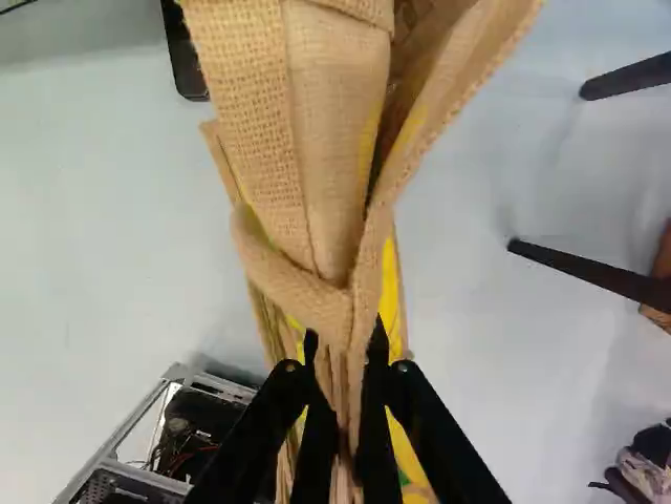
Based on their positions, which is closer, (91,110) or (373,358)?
(373,358)

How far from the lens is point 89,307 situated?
0.660 metres

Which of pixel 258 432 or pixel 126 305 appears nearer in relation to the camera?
pixel 258 432

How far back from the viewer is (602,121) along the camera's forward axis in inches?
22.70

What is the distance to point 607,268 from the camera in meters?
0.409

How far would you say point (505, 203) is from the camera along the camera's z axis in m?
0.624

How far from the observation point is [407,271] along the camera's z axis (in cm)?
66.6

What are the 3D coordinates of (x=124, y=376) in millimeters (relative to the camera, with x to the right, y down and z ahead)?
(-645, 332, 724)

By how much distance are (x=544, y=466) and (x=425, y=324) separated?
77.7 cm

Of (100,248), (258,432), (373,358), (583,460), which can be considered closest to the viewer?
(258,432)

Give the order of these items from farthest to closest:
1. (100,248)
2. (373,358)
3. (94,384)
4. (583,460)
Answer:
1. (583,460)
2. (94,384)
3. (100,248)
4. (373,358)

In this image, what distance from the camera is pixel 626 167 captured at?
23.98 inches

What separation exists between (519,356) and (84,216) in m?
1.235

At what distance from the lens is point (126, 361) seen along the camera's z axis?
71.1 cm

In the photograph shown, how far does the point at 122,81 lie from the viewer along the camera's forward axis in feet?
1.704

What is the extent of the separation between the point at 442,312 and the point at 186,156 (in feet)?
2.469

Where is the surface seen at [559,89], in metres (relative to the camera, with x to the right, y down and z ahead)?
(0.488, -0.393, 0.555)

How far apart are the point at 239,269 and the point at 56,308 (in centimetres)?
51.8

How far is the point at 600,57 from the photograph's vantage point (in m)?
0.537

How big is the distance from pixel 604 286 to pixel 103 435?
1371 millimetres

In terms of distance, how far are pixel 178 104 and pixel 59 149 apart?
305 mm

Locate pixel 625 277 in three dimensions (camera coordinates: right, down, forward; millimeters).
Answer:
(440, 23, 382)
